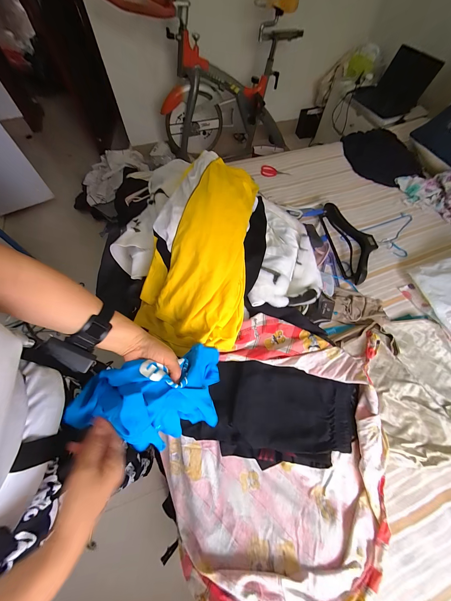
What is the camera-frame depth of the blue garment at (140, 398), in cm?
40.0
